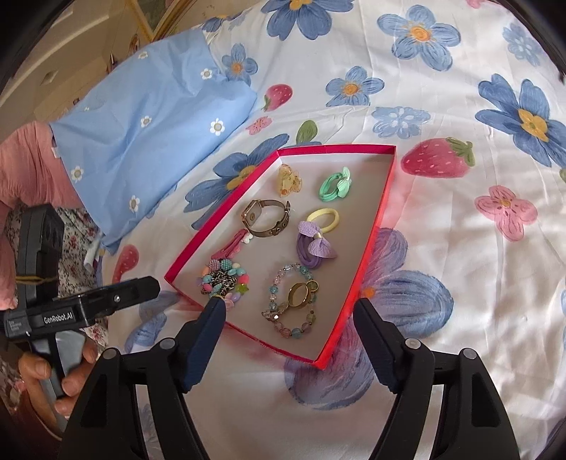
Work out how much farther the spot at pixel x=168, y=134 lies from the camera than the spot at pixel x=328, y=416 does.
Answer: 39.6 centimeters
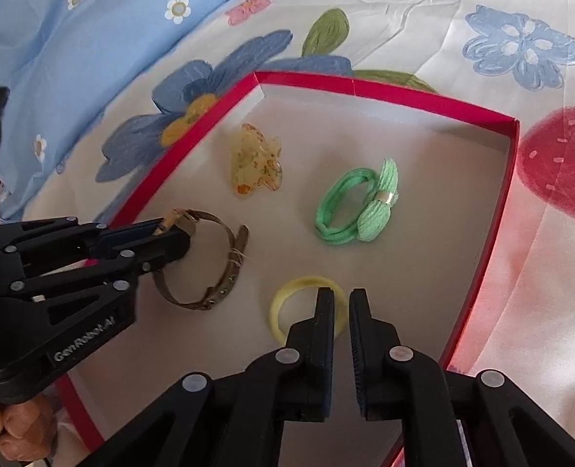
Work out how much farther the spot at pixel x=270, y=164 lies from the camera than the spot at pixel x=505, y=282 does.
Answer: 6.3 centimeters
